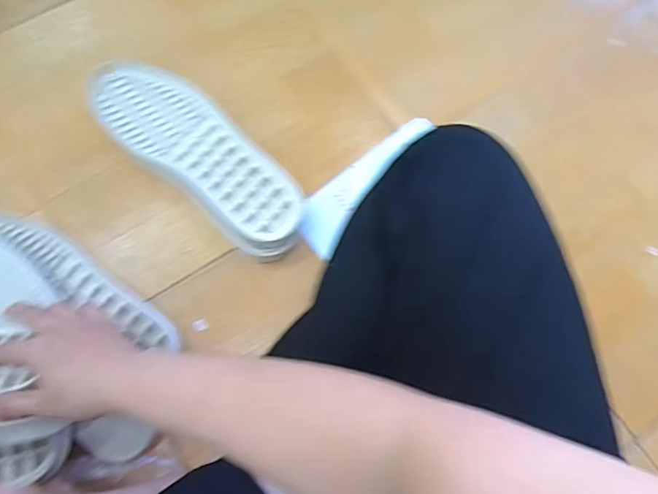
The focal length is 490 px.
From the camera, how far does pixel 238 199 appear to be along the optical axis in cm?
51.2

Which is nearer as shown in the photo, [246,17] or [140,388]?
[140,388]

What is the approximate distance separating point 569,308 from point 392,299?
14.2cm

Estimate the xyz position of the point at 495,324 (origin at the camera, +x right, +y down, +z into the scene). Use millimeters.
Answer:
(124, 57, 374)

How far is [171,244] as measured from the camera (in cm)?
53.6

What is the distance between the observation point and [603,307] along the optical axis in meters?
0.579

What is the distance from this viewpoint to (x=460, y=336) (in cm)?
37.4

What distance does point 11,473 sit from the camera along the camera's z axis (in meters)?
0.416

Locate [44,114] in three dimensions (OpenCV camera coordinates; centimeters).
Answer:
(-32.9, -15.4, 54.6)

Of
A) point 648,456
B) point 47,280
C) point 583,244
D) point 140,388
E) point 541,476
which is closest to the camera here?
point 541,476

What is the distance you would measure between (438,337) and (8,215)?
1.492ft

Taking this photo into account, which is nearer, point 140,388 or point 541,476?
point 541,476

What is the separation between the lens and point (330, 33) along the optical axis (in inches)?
24.72

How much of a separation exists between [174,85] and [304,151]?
0.552 ft

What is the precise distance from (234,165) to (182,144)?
6.4cm

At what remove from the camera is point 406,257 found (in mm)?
388

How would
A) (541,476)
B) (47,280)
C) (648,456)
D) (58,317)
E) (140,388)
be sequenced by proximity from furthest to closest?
(648,456) > (47,280) > (58,317) > (140,388) > (541,476)

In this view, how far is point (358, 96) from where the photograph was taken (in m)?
0.610

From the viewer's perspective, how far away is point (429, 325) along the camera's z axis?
0.379 meters

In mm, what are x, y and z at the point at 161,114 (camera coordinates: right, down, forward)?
(-190, -150, 541)

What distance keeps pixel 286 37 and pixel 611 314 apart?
50.9 centimetres

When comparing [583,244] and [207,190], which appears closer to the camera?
[207,190]

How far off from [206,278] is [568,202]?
44.3cm
